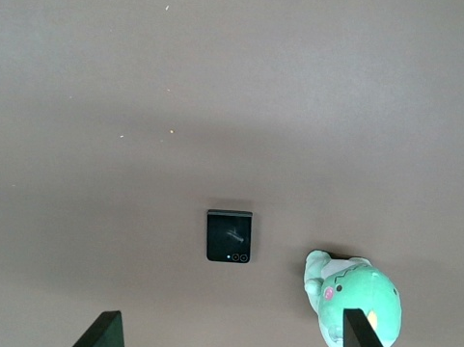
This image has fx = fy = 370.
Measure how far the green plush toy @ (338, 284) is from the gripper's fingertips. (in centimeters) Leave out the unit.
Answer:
32.4
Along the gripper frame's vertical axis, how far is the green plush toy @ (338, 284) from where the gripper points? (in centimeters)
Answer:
10.3 down
